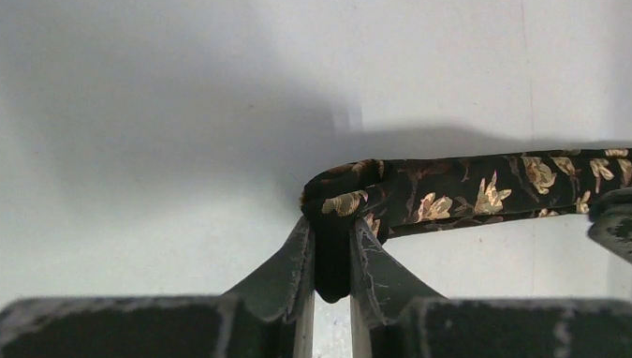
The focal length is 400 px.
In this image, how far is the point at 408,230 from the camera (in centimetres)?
18.8

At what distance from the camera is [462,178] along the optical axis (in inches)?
7.75

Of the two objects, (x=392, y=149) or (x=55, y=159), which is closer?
(x=55, y=159)

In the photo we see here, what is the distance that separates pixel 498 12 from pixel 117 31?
0.184 meters

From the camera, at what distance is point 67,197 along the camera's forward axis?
128mm

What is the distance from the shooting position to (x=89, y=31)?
123 millimetres

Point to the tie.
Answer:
(484, 191)

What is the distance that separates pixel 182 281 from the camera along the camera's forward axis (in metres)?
0.150

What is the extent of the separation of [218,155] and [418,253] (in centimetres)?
11.8

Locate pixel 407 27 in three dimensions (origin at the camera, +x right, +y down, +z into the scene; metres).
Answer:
(0.042, -0.069, 0.181)

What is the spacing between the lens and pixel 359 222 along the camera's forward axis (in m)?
0.131

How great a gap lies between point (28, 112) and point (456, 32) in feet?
0.587

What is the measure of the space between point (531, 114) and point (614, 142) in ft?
0.381

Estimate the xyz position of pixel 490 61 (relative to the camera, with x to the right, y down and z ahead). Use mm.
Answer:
(94, -64, 211)

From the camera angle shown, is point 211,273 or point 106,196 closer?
point 106,196

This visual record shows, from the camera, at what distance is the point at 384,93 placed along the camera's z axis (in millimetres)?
180

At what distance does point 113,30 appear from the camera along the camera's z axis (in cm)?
12.6
